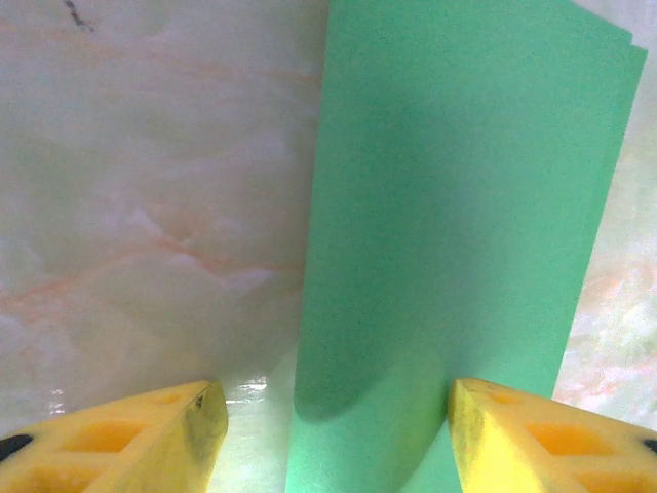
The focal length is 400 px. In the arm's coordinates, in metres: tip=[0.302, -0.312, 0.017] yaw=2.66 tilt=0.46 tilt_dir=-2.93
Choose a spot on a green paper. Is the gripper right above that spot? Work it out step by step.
Green paper: pixel (475, 113)
Going straight down, the gripper lands at: (328, 365)
Error right in the image ≈ 0.037 m
Error up in the image ≈ 0.060 m
Image right, in the arm's axes = (cos(yaw), sin(yaw)) = (cos(2.66), sin(2.66)) = (-0.886, 0.463)
Image up, in the arm's axes = (-sin(yaw), cos(yaw)) = (-0.463, -0.886)
Move = error right × image right + error up × image up = 0.037 × (-0.886, 0.463) + 0.060 × (-0.463, -0.886) = (-0.061, -0.036) m
New position = tip + move = (0.302, -0.312) + (-0.061, -0.036) = (0.241, -0.348) m
Distance to move = √((-0.061)² + (-0.036)²) = 0.071 m
Lined up (within 0.02 m)? 0.071 ≥ 0.02, so no
